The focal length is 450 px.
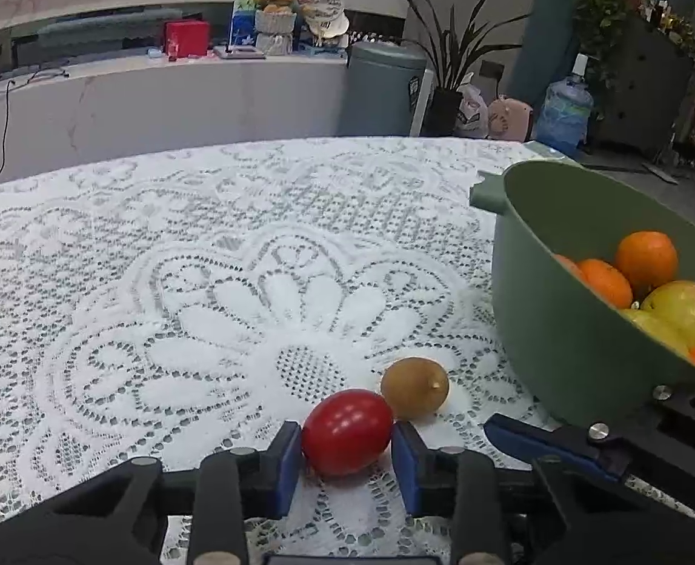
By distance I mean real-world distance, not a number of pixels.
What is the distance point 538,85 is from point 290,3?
5.207 ft

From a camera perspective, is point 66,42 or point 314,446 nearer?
point 314,446

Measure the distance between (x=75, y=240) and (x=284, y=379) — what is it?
0.580 ft

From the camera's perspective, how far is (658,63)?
2.208m

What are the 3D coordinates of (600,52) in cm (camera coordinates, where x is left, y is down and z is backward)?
(-141.0, -133.8, -202.0)

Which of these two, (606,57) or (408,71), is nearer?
(408,71)

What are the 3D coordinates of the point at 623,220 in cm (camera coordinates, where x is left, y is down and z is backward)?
(-19.4, -4.8, -27.4)

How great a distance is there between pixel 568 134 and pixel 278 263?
7.741ft

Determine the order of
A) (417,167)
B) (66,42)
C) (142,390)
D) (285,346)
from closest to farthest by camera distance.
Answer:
(142,390), (285,346), (417,167), (66,42)

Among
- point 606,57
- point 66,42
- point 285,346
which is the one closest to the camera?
point 285,346

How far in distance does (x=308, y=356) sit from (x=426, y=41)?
1925mm

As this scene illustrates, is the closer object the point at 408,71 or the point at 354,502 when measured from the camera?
the point at 354,502

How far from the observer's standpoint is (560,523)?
0.214ft

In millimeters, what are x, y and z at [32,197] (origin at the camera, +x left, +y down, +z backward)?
(249, -73, -291)

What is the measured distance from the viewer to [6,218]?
0.266m

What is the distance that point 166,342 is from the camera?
202 millimetres

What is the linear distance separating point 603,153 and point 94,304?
3.085 meters

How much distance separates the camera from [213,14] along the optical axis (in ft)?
4.560

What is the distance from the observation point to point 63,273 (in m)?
0.229

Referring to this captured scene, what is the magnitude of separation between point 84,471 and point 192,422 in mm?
50

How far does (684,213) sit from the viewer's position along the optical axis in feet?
6.847

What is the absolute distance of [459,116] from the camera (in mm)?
1914

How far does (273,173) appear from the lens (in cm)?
36.6
